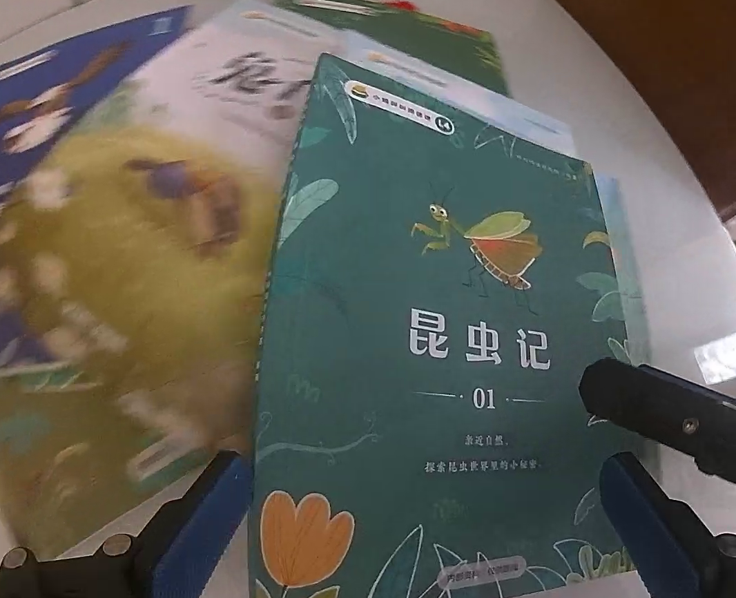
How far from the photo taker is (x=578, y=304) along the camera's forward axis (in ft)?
0.60

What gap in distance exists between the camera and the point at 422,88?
8.15 inches

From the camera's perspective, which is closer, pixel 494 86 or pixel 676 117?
pixel 494 86

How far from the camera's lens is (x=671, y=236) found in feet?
0.83

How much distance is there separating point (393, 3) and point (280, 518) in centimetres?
34.8

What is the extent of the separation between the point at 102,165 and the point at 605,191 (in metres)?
0.29

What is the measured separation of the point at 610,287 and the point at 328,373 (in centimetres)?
15.4

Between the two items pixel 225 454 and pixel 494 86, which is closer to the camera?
pixel 225 454

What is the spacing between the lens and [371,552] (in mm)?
119

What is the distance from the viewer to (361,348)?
142 mm

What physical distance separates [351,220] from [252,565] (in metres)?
0.12

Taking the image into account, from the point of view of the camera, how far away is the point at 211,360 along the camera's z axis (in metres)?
0.14

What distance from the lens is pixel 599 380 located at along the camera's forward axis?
11.6 cm

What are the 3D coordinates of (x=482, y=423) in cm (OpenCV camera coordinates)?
(4.2, 4.6, 14.7)

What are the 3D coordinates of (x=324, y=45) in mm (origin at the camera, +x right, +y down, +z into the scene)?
(-29, -143, 209)

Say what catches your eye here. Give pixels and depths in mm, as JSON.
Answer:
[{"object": "white table", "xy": [636, 101], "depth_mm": 316}, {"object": "green insect book", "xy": [450, 322], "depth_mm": 157}, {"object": "fanned books", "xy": [119, 288], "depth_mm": 138}]

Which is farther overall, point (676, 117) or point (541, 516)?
point (676, 117)

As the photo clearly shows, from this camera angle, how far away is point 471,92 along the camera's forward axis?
227mm
